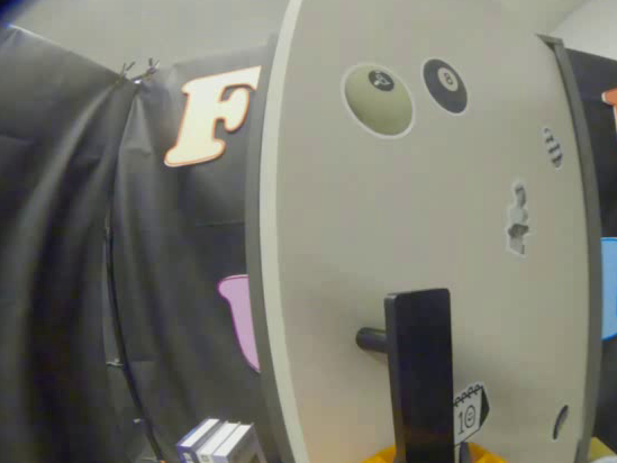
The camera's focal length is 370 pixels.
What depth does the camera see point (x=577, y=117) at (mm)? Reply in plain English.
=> It's roughly 341 mm from the lens.
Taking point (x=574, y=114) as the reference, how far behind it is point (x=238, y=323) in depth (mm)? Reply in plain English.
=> By about 495 mm.
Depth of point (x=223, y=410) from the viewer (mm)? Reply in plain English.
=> It's roughly 823 mm from the lens.
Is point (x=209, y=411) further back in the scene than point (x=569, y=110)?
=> yes
